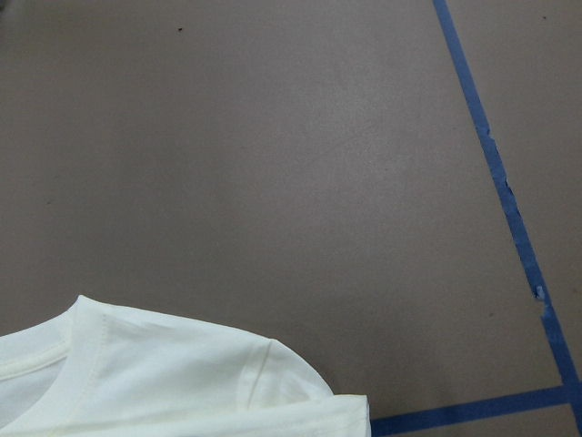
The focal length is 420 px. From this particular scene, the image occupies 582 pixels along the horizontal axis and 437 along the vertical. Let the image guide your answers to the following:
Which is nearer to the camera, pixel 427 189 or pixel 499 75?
pixel 427 189

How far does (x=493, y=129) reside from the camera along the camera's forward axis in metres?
0.30

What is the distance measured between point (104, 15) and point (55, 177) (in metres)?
0.15

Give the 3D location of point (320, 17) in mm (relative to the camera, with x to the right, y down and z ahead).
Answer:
(23, -165, 347)

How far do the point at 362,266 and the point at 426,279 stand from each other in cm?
4.2

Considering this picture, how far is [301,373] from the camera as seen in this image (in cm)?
26.0

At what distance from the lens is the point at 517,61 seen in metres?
0.32

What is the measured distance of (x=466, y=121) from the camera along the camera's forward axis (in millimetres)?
307

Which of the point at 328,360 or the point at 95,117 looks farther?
the point at 95,117

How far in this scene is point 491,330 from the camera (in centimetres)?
26.1

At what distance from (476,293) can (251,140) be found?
0.19 meters

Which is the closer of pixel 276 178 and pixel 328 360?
pixel 328 360

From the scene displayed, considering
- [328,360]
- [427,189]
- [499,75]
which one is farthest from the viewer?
[499,75]

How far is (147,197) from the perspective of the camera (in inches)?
12.16

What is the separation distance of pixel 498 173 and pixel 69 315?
1.019 ft

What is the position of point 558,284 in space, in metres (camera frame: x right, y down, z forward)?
(0.169, 0.043, 0.267)

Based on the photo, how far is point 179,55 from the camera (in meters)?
0.35

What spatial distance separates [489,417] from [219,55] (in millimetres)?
321

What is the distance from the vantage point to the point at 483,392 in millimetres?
251

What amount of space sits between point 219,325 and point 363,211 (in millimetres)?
123

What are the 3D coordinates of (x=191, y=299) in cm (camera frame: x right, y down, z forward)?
(-6.8, 5.6, 28.2)

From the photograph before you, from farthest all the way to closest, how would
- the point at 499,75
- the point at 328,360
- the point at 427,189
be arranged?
1. the point at 499,75
2. the point at 427,189
3. the point at 328,360

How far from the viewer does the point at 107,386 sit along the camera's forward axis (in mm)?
267
